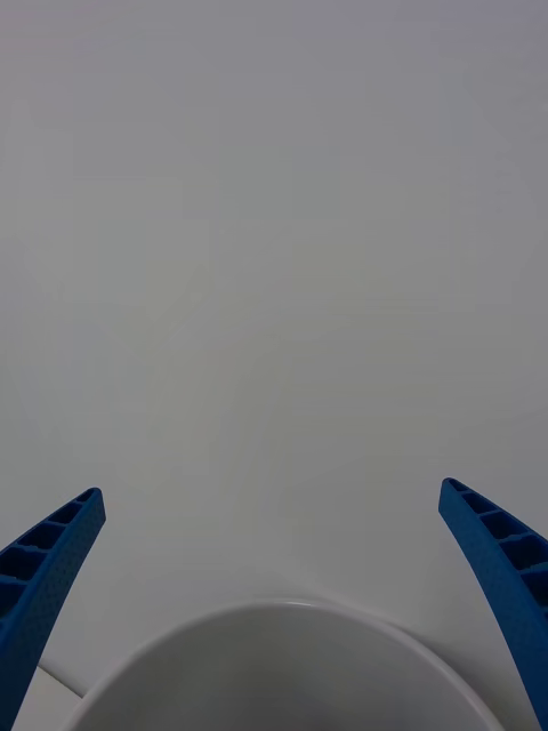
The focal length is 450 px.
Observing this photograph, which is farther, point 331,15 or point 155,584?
point 155,584

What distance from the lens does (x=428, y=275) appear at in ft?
0.705

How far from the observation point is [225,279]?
0.280 meters

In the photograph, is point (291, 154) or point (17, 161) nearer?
point (291, 154)

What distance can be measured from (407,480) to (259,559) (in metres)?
0.123

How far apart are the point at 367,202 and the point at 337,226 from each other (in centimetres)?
1.9

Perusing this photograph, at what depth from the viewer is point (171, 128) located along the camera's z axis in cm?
28.4

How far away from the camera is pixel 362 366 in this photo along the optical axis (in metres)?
0.240

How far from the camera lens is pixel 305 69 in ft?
0.766

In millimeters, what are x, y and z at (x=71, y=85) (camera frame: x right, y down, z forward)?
(-147, -206, 325)

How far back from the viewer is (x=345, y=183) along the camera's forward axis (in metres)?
0.228

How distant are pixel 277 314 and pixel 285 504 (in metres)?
0.118

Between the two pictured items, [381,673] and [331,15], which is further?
[381,673]

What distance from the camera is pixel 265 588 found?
303mm

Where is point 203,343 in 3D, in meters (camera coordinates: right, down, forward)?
(-0.045, -0.015, 0.297)

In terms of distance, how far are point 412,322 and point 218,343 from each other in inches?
4.92

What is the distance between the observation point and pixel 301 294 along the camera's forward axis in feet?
0.828

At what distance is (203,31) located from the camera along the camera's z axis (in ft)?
0.860

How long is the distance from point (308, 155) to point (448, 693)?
0.937ft

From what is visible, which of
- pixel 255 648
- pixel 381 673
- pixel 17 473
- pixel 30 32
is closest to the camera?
pixel 381 673

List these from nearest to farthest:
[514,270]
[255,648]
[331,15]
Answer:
1. [514,270]
2. [331,15]
3. [255,648]

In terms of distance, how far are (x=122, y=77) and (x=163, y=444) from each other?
25.7cm

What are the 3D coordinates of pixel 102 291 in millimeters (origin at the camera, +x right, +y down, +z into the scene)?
(-130, -57, 340)
